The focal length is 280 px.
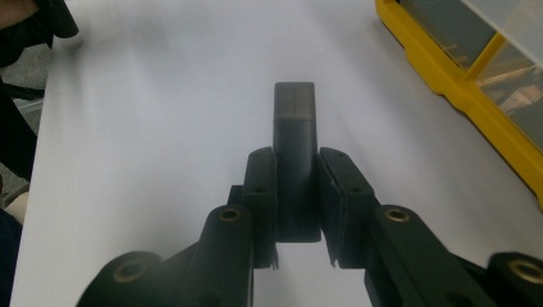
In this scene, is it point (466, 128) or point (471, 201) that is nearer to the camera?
point (471, 201)

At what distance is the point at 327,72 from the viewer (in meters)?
0.275

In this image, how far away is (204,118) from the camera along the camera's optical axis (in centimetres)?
25.5

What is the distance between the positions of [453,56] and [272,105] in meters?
0.161

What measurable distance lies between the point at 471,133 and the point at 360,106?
92 millimetres

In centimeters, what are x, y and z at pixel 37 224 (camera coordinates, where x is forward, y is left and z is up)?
(21.2, 17.9, -5.5)

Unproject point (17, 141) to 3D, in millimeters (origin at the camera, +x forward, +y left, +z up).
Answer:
(389, 357, 17)

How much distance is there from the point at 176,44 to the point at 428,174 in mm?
284

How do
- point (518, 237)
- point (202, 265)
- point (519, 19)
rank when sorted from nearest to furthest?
point (202, 265) → point (519, 19) → point (518, 237)

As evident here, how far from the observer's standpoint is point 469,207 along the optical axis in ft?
0.647

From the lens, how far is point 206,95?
0.269m

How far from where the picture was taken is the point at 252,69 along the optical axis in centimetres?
28.3

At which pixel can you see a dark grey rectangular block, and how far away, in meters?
[296,159], 0.093 meters

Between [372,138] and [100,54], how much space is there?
0.303 metres

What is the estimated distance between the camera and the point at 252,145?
23.7cm

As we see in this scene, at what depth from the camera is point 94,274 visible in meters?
0.191

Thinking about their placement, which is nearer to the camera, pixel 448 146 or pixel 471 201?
pixel 471 201

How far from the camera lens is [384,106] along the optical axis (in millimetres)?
248
